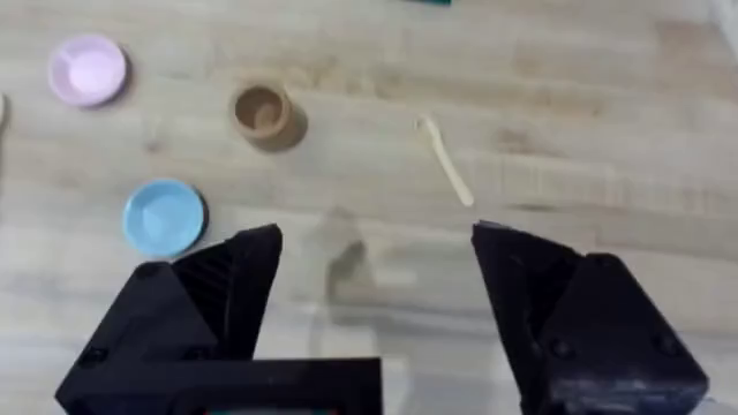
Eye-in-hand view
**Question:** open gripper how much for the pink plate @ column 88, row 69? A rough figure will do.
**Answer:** Approximately 8cm

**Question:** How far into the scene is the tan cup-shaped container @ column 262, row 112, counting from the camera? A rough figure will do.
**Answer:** Approximately 44cm

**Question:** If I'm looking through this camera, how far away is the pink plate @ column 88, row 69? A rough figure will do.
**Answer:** Approximately 45cm

